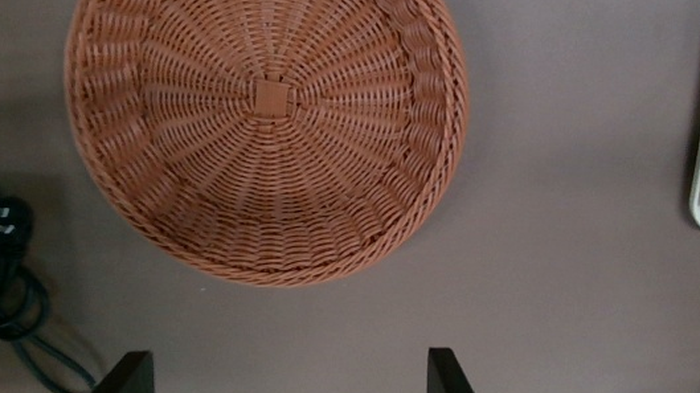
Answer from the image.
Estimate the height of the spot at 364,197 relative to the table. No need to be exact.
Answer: about 2 cm
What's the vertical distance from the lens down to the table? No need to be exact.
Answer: about 42 cm
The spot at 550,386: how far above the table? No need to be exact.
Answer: about 0 cm
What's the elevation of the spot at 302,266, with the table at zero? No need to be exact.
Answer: about 5 cm
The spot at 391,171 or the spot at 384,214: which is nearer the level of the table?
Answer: the spot at 391,171
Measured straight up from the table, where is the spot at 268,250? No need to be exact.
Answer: about 3 cm
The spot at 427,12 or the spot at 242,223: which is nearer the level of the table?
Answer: the spot at 242,223
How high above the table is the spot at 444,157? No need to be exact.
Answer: about 6 cm
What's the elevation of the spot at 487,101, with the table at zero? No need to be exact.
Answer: about 0 cm
